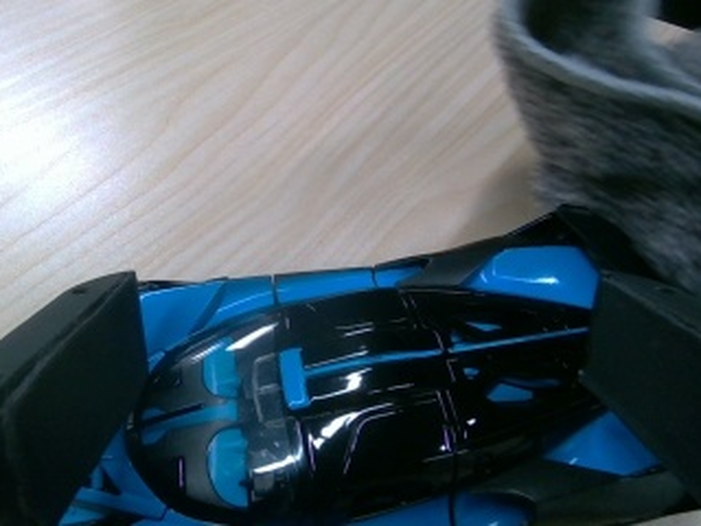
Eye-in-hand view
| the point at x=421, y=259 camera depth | 0.12 meters. |
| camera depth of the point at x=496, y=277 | 0.11 meters. |
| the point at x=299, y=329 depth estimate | 0.10 meters. |
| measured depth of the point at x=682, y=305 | 0.07 meters. |
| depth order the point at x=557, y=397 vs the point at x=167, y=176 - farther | The point at x=167, y=176. |
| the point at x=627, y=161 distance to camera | 0.12 meters. |
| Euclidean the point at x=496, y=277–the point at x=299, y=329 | 0.05 meters. |
